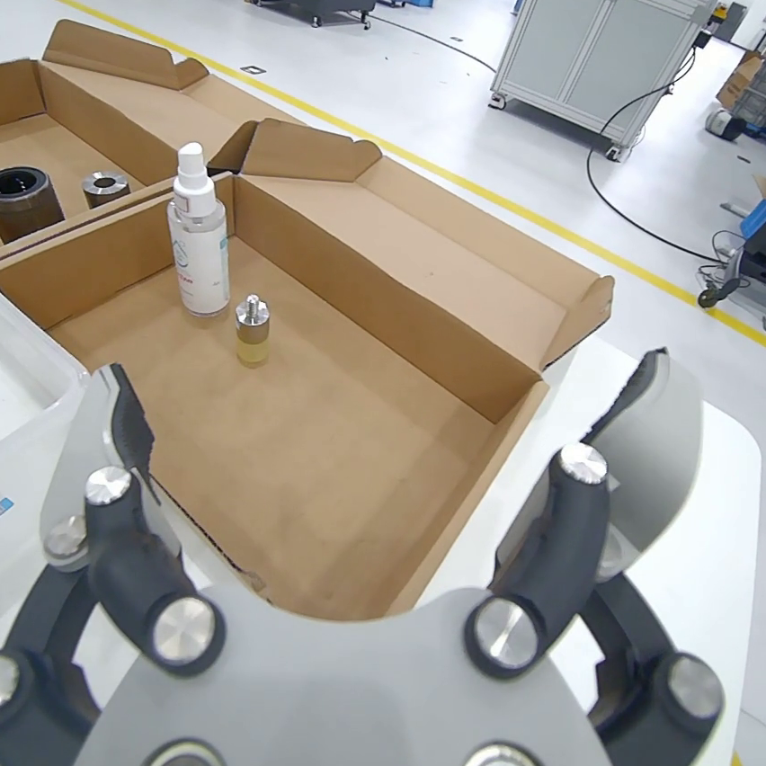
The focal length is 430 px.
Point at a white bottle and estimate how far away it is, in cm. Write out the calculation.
Location: (197, 220)
Edges: (171, 232), (226, 227)
Size in the image = √((226 − 171)² + (232 − 227)²) = 55 px
True size ≈ 3.8 cm
Distance = focal length × true size / size in the image = 430 × 3.8 / 55 = 29.7 cm
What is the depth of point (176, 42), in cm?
240.0
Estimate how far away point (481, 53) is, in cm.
364.0
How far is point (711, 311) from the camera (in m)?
1.635
